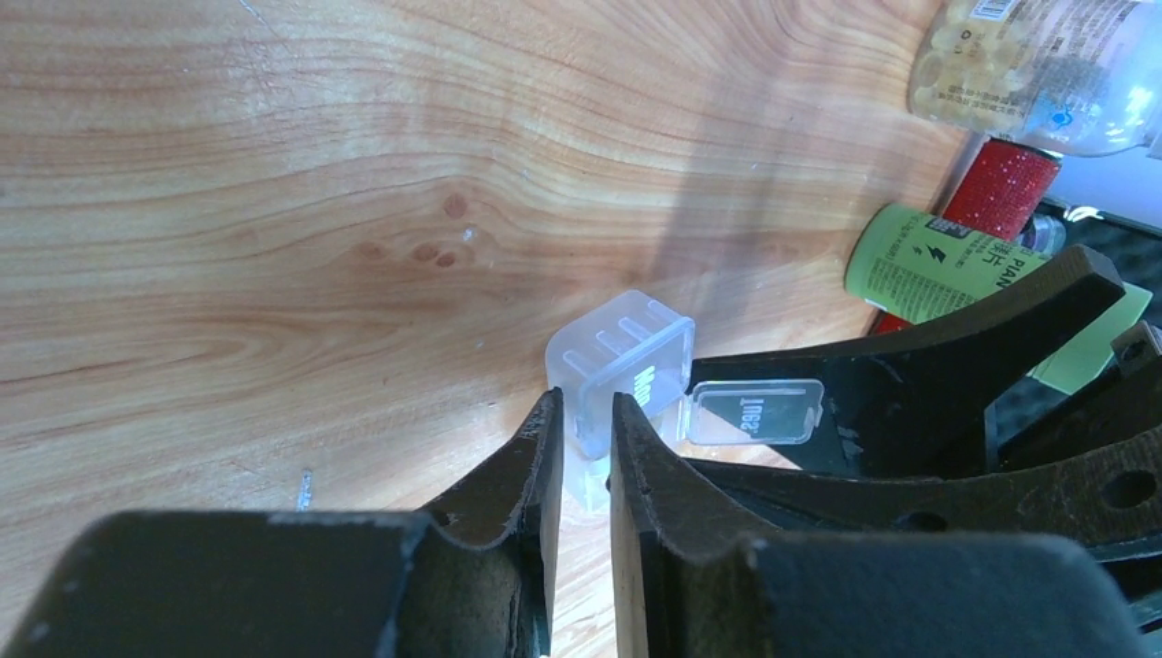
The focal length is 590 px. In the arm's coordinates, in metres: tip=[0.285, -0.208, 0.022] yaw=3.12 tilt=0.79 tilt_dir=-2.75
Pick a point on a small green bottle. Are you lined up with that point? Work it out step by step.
Small green bottle: at (932, 252)
Spot straight below the gripper: (586, 403)
Error right in the picture ≈ 0.198 m
Error up in the picture ≈ -0.018 m, ignoring height (the point only appears above the landing spot because of the viewpoint)
Picture right, in the arm's axes = (cos(yaw), sin(yaw)) = (cos(3.12), sin(3.12)) = (-1.000, 0.022)
Picture up, in the arm's axes = (-sin(yaw), cos(yaw)) = (-0.022, -1.000)
Move = error right × picture right + error up × picture up = 0.198 × (-1.000, 0.022) + (-0.018) × (-0.022, -1.000) = (-0.198, 0.022) m
New position = tip + move = (0.285, -0.208) + (-0.198, 0.022) = (0.087, -0.186) m
Distance to move = √((-0.198)² + 0.022²) = 0.199 m
Lined up (within 0.02 m)? 0.199 ≥ 0.02, so no
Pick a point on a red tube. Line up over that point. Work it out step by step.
Red tube: at (1006, 187)
Spot straight below the gripper: (586, 403)
Error right in the picture ≈ 0.300 m
Error up in the picture ≈ -0.012 m, ignoring height (the point only appears above the landing spot because of the viewpoint)
Picture right, in the arm's axes = (cos(yaw), sin(yaw)) = (cos(3.12), sin(3.12)) = (-1.000, 0.022)
Picture up, in the arm's axes = (-sin(yaw), cos(yaw)) = (-0.022, -1.000)
Move = error right × picture right + error up × picture up = 0.300 × (-1.000, 0.022) + (-0.012) × (-0.022, -1.000) = (-0.300, 0.019) m
New position = tip + move = (0.285, -0.208) + (-0.300, 0.019) = (-0.015, -0.189) m
Distance to move = √((-0.300)² + 0.019²) = 0.301 m
Lined up already (within 0.02 m)? 0.301 ≥ 0.02, so no
